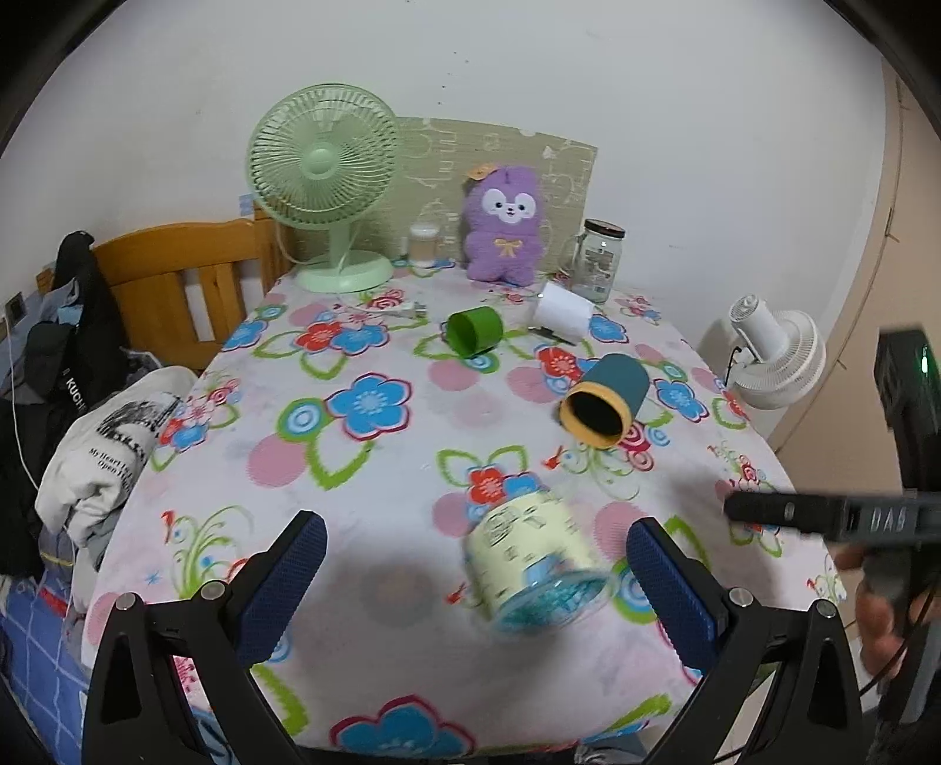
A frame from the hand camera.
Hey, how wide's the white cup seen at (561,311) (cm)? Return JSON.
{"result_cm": 7.1}
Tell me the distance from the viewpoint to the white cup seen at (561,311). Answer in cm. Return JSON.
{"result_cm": 43.7}
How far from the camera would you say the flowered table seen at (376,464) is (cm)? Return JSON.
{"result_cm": 28.5}
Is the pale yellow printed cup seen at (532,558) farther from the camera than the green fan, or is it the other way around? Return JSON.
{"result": "green fan"}
